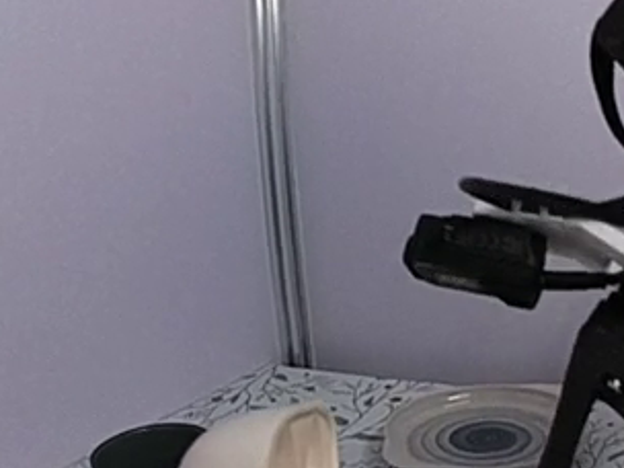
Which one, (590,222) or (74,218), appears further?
(74,218)

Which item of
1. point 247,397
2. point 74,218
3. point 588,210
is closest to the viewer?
point 588,210

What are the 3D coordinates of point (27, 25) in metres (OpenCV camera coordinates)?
(-0.273, -0.199, 0.615)

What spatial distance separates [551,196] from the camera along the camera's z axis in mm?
244

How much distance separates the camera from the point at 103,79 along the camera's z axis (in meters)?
0.695

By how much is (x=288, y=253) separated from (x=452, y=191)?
24.4 cm

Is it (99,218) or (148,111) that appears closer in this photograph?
(99,218)

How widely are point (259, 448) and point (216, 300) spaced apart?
774 mm

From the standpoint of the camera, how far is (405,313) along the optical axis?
0.844m

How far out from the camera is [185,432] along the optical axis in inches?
19.62

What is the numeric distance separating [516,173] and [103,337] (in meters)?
0.469

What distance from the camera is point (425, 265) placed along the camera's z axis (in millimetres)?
266

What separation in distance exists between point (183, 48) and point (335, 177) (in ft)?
0.807

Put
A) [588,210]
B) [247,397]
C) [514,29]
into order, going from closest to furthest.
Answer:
[588,210]
[514,29]
[247,397]

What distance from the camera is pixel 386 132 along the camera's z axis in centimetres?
82.0

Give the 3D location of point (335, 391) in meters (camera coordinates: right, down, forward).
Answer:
(0.026, 0.180, 0.790)

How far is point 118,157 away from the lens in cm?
71.2

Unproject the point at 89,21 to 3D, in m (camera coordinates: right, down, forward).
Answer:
(-0.230, -0.217, 0.673)

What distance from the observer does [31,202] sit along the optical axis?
62.8 centimetres

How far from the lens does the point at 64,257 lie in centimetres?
65.8

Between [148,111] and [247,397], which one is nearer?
[148,111]

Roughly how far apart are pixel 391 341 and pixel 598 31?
2.159ft
